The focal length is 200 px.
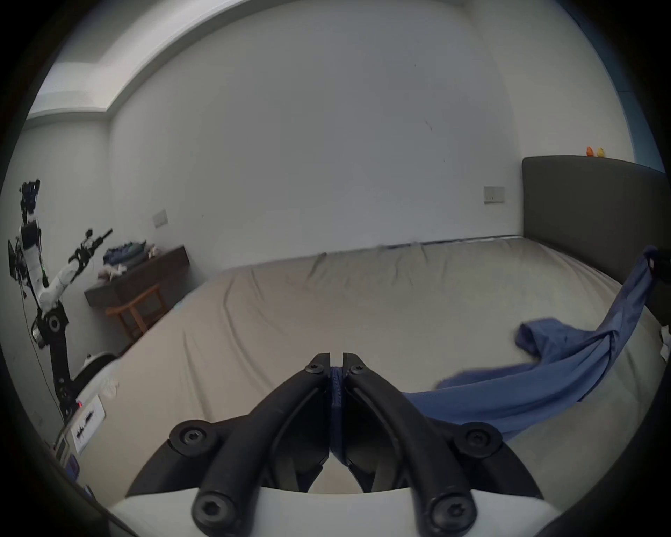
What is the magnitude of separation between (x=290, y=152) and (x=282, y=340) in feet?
2.883

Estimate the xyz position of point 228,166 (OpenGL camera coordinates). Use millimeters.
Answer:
(-597, 576, -911)

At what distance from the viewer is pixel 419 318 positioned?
474 millimetres

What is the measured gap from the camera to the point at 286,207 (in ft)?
3.262

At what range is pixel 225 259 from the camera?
1.134 metres

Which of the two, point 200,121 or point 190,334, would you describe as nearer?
point 190,334

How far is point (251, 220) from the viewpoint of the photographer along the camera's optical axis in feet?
3.372

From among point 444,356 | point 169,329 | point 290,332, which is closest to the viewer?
point 444,356

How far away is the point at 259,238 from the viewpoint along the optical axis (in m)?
1.067

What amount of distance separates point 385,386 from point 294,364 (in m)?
0.379

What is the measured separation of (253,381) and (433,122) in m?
1.277

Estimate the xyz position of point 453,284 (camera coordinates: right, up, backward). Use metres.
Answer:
(0.390, -0.048, -0.587)

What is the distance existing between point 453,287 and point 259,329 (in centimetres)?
61.4

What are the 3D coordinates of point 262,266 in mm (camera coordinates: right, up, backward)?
(-406, 17, -1062)

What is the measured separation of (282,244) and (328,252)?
261 millimetres

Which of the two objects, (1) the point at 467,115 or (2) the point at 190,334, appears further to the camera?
(1) the point at 467,115

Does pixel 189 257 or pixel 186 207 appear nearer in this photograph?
pixel 186 207

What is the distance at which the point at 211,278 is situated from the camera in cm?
104.5

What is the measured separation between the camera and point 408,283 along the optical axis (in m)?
0.655

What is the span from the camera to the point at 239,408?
0.294m

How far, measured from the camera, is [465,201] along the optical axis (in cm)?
91.3

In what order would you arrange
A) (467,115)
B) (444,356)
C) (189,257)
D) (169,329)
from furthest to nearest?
(189,257) → (467,115) → (169,329) → (444,356)

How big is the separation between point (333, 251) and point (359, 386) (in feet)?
3.323
